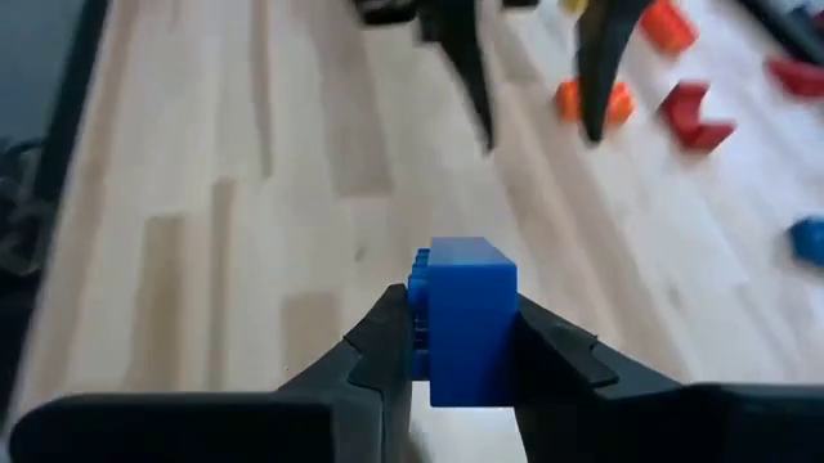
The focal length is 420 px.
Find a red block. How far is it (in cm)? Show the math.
Position in the image: (699, 135)
Edges: (676, 88), (716, 146)
Apparent size = sqrt((716 - 676)^2 + (146 - 88)^2) = 70 px
True size ≈ 6.5 cm
Depth = focal length * true size / apparent size = 420 * 6.5 / 70 = 39.0 cm
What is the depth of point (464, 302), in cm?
8.8
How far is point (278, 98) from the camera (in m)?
0.360
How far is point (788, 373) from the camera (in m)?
0.286
